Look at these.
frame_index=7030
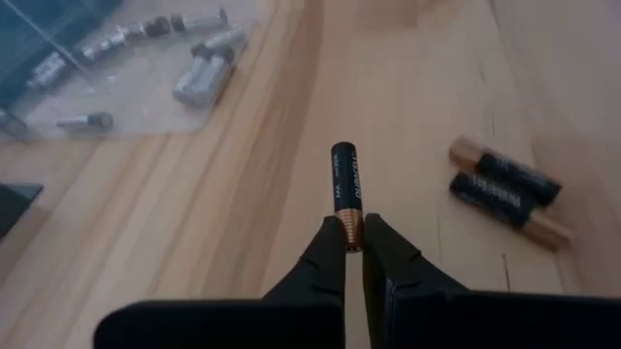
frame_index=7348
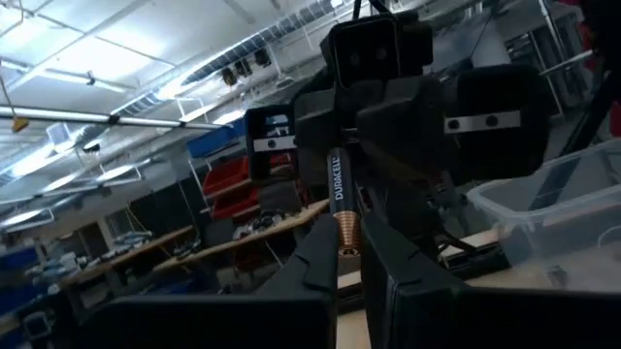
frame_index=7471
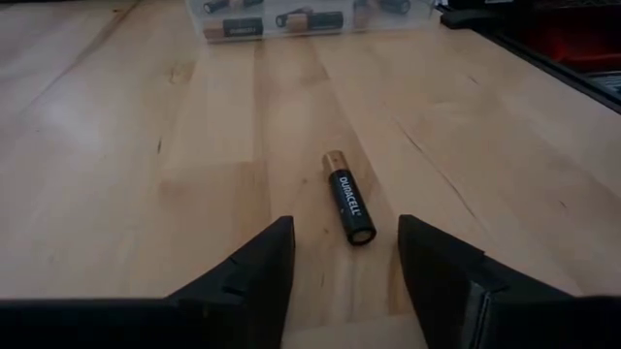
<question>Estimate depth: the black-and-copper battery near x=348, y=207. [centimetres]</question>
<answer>11.2 cm.</answer>
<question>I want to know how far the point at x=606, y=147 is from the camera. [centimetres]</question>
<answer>15.1 cm.</answer>
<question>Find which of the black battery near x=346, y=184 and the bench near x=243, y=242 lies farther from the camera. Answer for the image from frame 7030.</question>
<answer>The bench.</answer>
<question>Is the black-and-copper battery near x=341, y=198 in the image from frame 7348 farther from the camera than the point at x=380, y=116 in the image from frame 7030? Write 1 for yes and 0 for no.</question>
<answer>0</answer>
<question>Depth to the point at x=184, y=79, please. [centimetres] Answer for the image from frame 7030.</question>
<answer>21.2 cm.</answer>
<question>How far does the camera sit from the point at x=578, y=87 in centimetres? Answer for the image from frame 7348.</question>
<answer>357.2 cm.</answer>
